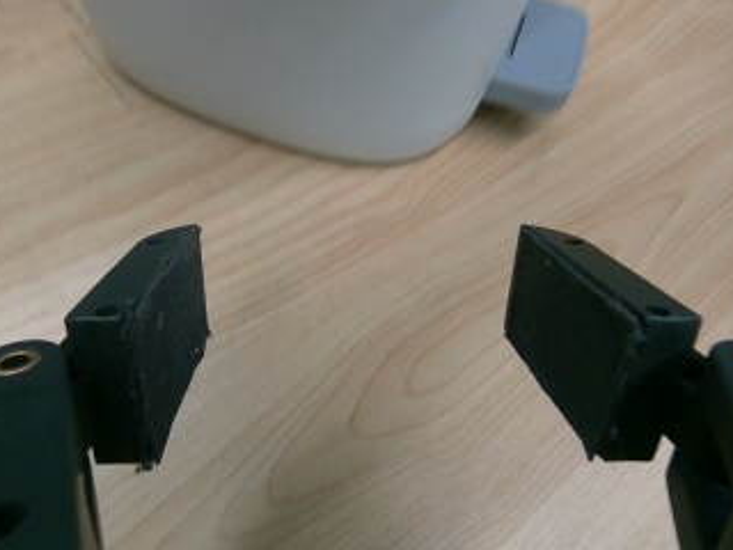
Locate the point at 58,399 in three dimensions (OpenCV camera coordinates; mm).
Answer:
(-40, 16, 61)

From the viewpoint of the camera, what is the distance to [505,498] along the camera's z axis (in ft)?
0.472

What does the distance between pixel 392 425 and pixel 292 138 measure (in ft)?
0.380

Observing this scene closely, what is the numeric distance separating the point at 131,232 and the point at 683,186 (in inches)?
9.01

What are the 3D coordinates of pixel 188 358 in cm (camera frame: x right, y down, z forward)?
(-3.5, 1.6, 9.5)

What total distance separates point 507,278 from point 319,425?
87 millimetres

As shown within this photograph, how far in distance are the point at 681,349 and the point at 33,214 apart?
7.58 inches

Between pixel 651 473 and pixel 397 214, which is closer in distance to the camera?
pixel 651 473

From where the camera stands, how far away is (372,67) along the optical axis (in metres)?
0.164

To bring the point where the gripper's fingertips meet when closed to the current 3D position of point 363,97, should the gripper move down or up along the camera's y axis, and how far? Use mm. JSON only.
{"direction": "up", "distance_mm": 64}

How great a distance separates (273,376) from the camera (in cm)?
15.2

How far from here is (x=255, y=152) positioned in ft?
0.657

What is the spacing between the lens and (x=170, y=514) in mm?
128

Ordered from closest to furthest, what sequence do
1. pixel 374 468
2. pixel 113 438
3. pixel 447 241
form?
pixel 113 438, pixel 374 468, pixel 447 241

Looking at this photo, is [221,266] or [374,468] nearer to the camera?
[374,468]

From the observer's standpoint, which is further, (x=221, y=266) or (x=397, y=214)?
(x=397, y=214)

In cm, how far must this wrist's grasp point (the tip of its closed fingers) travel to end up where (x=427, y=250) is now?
7.9

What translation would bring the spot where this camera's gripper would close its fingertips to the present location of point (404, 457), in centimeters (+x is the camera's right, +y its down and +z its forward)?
(1.0, 5.1, 3.4)

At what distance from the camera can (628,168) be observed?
0.228 meters

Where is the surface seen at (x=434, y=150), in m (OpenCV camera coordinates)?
(0.028, -0.053, 0.216)

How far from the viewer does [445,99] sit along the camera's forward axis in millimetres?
183

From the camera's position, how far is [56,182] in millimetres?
177

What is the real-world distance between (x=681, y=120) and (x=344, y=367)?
0.211 meters

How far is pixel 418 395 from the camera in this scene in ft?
0.514

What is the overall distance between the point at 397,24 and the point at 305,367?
10.9 centimetres

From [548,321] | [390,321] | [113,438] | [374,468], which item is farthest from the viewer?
[390,321]

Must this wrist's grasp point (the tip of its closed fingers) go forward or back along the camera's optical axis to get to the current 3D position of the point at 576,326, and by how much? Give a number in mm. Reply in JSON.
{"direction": "back", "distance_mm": 23}
